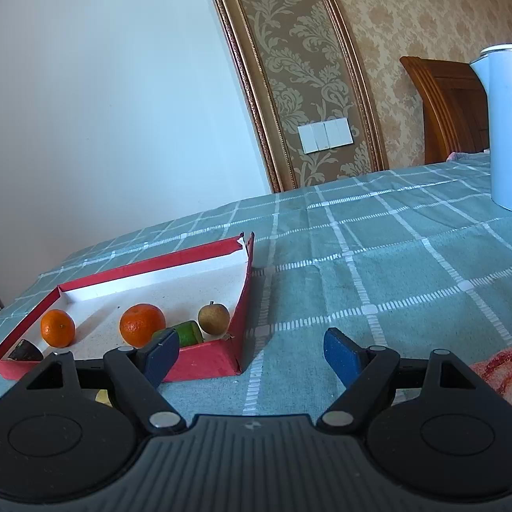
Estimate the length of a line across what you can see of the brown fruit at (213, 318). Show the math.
True span ≈ 2.6 cm
Endpoints: (209, 333), (218, 303)
Span in the image = √((218 − 209)² + (333 − 303)²) = 31 px
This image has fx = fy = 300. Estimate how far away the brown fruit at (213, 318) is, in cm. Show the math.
Distance = focal length × true span ÷ span in the image = 300 × 2.6 ÷ 31 = 25.2 cm
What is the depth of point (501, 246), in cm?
22.6
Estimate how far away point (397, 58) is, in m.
0.81
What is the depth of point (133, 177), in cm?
88.0
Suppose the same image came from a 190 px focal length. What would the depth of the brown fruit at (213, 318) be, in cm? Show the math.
Distance = focal length × true span ÷ span in the image = 190 × 2.6 ÷ 31 = 15.9 cm
